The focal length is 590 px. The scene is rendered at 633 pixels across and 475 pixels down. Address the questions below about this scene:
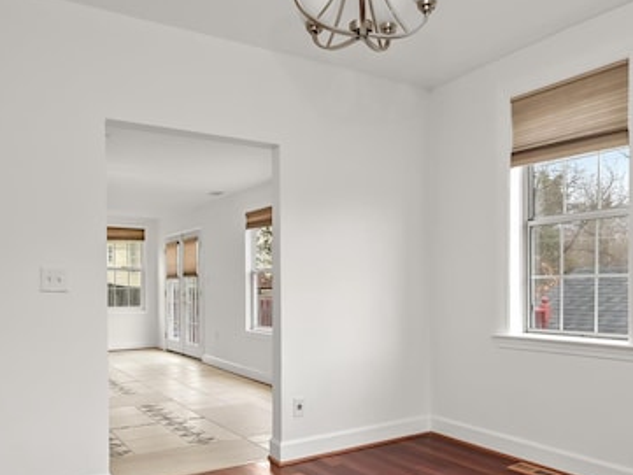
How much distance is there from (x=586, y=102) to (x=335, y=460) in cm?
276

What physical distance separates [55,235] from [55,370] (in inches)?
28.2

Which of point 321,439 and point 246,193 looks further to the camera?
point 246,193

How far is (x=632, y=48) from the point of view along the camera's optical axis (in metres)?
3.25

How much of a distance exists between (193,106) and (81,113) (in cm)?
65

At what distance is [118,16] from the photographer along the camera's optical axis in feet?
11.2

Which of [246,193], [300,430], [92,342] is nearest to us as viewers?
[92,342]

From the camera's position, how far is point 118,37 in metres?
3.41

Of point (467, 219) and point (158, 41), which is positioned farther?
point (467, 219)

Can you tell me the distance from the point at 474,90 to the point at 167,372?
18.7 ft

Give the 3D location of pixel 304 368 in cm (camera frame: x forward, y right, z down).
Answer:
(395, -8, 89)

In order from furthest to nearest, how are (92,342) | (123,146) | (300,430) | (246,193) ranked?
(246,193)
(123,146)
(300,430)
(92,342)

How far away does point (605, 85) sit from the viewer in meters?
3.44

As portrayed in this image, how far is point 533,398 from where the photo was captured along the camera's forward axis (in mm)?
3727

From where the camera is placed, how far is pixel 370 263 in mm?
4311

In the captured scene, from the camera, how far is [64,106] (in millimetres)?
3233

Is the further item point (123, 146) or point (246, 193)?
point (246, 193)

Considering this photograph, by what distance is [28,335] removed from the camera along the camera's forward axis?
3.07 meters

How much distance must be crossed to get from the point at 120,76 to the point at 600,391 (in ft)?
10.8

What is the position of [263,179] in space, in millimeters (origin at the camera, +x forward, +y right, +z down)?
(7299, -642, -705)

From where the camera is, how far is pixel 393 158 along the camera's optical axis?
14.7 ft

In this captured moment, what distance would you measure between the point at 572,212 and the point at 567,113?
0.62m

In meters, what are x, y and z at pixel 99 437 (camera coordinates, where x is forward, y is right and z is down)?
(3.22, -1.19, 1.10)
